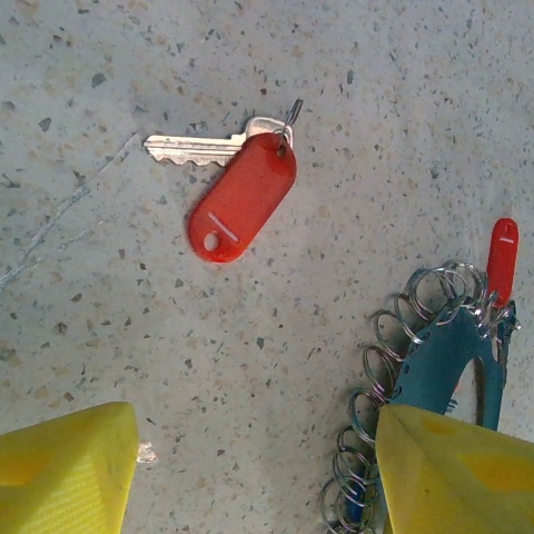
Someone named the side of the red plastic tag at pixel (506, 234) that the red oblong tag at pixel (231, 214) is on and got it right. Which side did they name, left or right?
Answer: left
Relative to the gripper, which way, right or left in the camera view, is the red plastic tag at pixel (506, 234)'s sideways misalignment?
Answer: right
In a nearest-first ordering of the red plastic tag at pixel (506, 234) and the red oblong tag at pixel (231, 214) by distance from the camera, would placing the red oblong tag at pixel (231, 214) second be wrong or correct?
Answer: wrong
